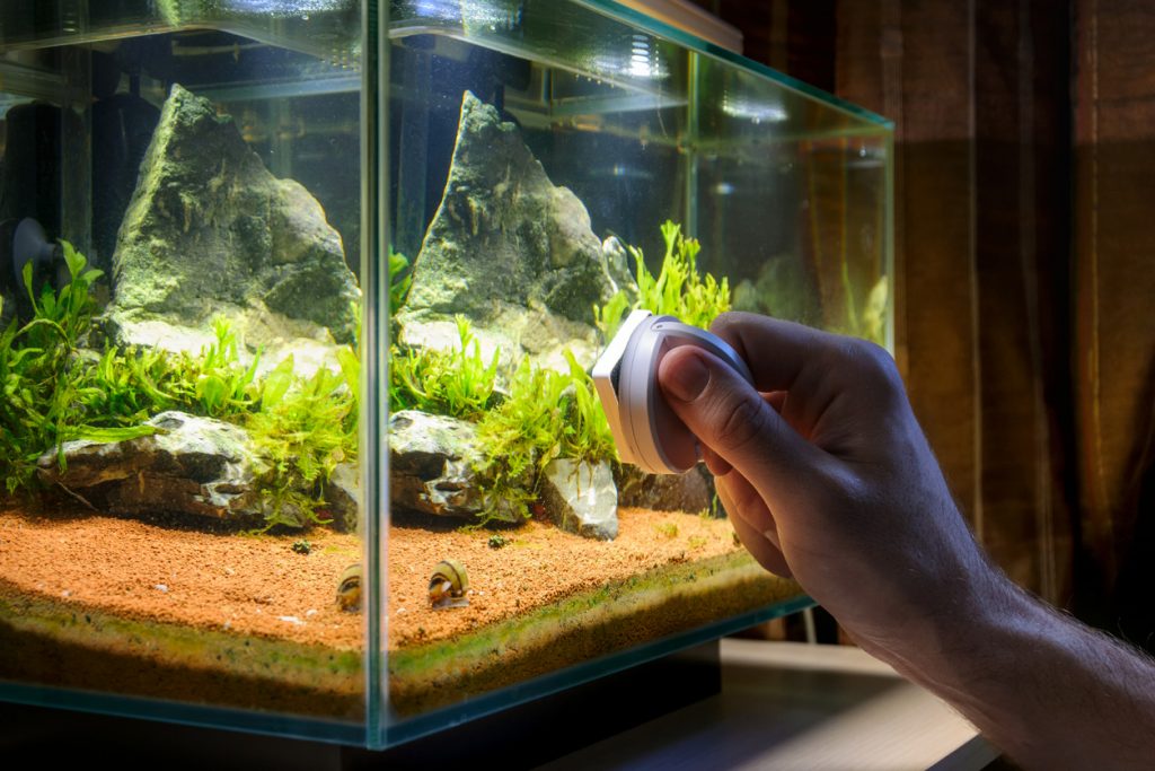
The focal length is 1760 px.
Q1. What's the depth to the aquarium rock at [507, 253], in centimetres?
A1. 102.0

